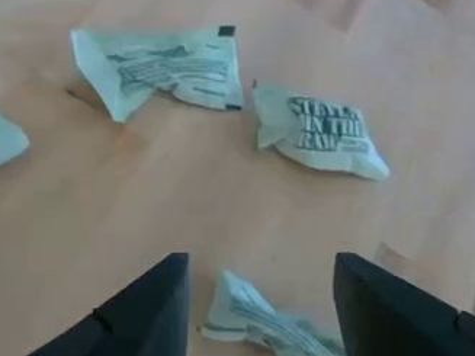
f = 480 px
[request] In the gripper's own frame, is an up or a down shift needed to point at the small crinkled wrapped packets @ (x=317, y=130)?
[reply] Up.
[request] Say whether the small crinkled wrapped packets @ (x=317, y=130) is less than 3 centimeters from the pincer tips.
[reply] No.
